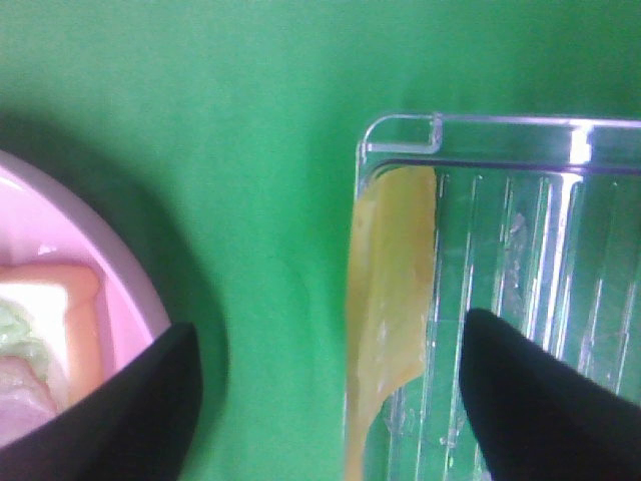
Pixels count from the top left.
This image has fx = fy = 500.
What is the direct line distance between the spot at pixel (237, 231) and the spot at pixel (495, 365) (millimetres)? A rough figure will do. Format: JSON
Answer: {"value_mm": 122}
What is the direct line distance between the spot at pixel (44, 446) and the spot at pixel (499, 369) (millimetres)? A rough figure will do. Format: JSON
Answer: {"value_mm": 78}
What is the direct line distance between the spot at pixel (572, 348) and the spot at pixel (8, 113) (millimetres)? A rough figure will do. Format: JSON
Answer: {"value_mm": 237}
